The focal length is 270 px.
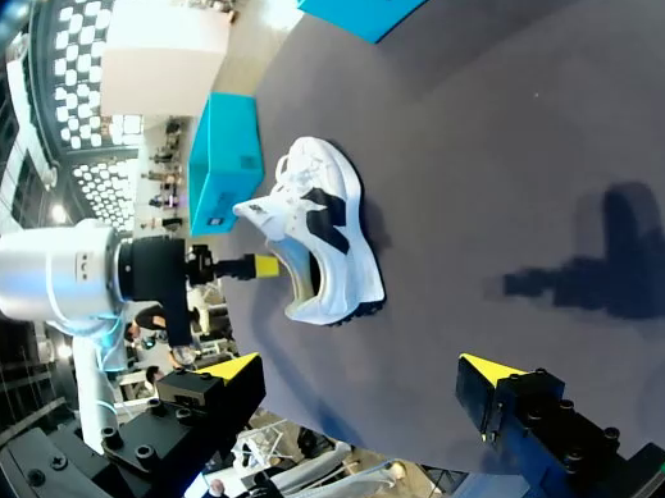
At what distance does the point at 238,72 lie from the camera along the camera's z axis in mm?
3321

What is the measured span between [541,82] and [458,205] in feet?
0.55

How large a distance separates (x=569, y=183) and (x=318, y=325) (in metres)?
0.45

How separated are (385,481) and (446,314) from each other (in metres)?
1.82

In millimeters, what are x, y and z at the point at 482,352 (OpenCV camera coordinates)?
(161, 113, 245)

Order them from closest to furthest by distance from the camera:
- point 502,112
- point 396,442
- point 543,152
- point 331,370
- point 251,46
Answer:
1. point 543,152
2. point 502,112
3. point 396,442
4. point 331,370
5. point 251,46

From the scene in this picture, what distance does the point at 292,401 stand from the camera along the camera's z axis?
63.8cm

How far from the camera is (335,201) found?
357 millimetres

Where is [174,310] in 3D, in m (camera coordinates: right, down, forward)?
(-0.159, 0.059, 0.232)

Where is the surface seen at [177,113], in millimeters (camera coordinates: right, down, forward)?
(-3392, -2907, 4561)

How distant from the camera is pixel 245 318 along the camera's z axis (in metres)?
0.85

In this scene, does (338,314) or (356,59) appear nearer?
(338,314)

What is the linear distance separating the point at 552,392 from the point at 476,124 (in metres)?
0.27

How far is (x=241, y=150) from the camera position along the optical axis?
620 millimetres

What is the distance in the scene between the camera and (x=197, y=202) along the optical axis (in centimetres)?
85.9

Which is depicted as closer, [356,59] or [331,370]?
[356,59]

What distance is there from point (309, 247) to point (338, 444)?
82.98 inches

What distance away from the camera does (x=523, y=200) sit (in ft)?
0.67

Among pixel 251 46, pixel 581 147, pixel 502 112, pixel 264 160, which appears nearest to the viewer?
pixel 581 147

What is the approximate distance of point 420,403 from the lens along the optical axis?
0.31 metres

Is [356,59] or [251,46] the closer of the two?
[356,59]

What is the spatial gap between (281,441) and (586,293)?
408.1 cm

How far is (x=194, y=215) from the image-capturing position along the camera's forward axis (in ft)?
2.76
